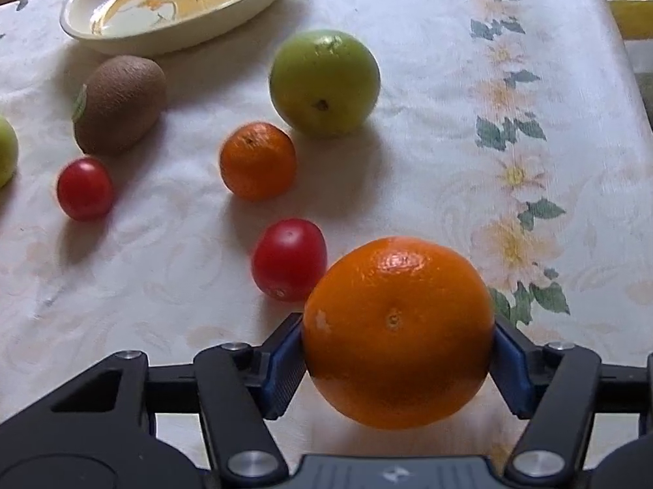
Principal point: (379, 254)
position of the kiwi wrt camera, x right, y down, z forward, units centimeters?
(-13.7, -5.4, 21.4)
